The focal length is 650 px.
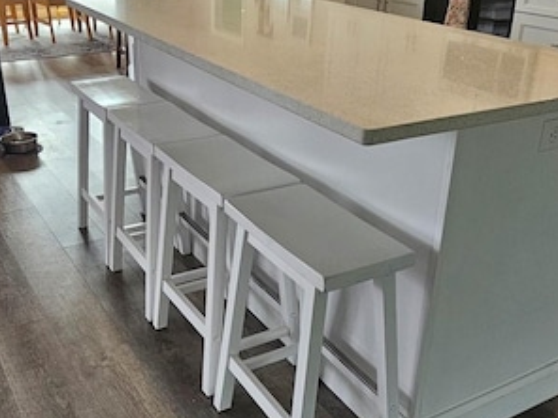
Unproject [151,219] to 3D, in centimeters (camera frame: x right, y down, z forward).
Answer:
(-41, 4, 208)

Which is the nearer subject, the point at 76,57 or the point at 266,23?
the point at 266,23

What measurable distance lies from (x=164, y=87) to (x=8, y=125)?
1683 millimetres

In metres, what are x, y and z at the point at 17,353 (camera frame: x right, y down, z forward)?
(-0.80, 0.45, 1.98)

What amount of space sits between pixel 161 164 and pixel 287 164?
407 millimetres

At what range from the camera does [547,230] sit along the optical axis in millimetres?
1547

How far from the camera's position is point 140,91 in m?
2.45

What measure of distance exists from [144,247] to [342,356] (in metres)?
0.93

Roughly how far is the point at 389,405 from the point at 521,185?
59 cm

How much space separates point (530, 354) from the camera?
5.68 ft

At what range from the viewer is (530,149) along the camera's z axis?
4.57 ft

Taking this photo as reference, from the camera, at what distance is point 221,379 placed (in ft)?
5.66

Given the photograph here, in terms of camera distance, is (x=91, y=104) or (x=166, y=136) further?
(x=91, y=104)

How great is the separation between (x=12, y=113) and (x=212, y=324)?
3.09m

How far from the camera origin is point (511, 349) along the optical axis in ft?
5.49

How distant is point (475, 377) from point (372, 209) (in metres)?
0.51

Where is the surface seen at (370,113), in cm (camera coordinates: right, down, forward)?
(16, -17, 115)

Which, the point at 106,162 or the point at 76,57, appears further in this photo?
the point at 76,57

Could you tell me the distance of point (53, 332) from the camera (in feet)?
6.84

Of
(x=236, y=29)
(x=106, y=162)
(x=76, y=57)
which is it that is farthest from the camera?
(x=76, y=57)

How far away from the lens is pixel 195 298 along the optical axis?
2300 millimetres

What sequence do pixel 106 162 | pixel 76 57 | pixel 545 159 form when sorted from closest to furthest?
pixel 545 159 → pixel 106 162 → pixel 76 57

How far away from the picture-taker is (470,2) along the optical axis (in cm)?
395
